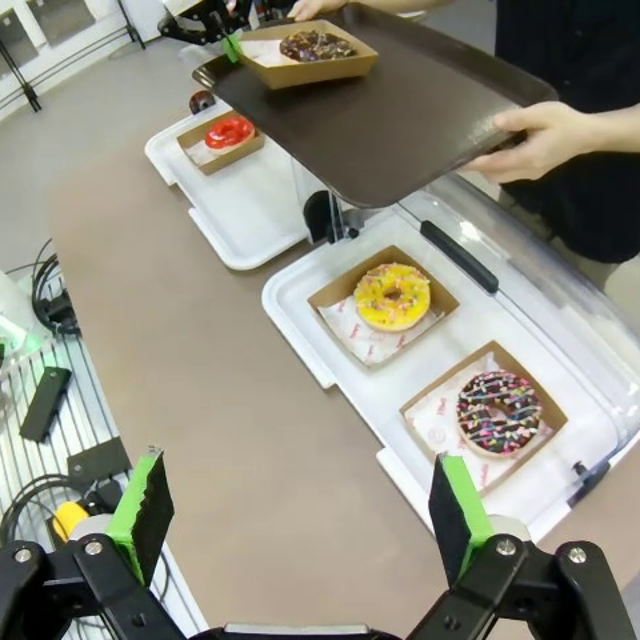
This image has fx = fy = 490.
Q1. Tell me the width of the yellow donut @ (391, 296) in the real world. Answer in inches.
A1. ~3.6 in

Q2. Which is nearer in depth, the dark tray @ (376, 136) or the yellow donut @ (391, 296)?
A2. the dark tray

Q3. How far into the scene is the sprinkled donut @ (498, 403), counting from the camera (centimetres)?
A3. ~47.1 cm

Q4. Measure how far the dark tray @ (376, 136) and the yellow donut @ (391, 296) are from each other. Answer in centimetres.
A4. ~20.9 cm

